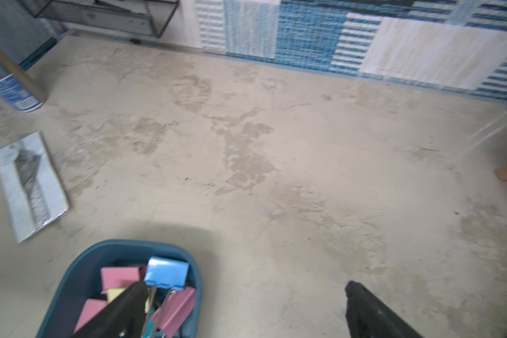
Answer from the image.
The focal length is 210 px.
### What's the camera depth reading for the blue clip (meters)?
0.273 m from the camera.

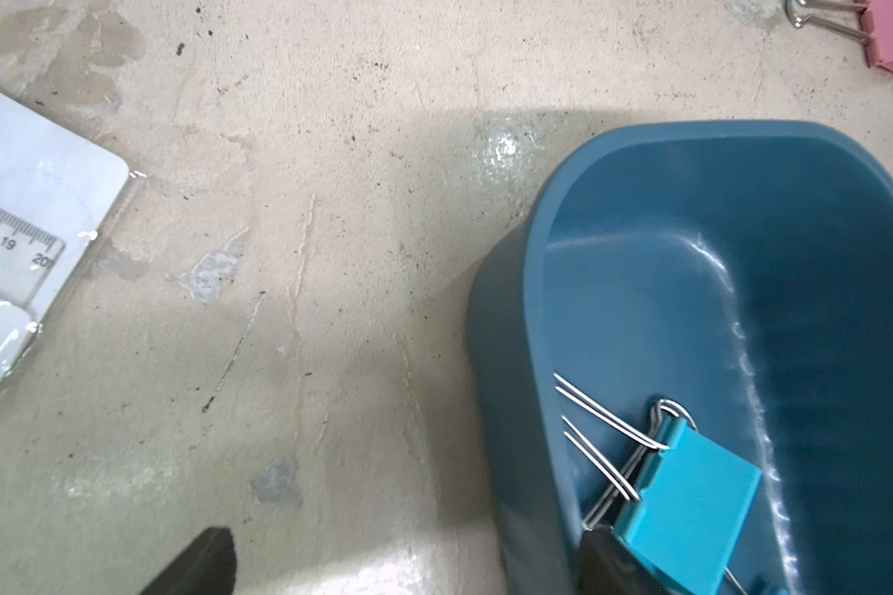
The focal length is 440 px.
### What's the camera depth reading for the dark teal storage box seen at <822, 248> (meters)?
0.169 m from the camera.

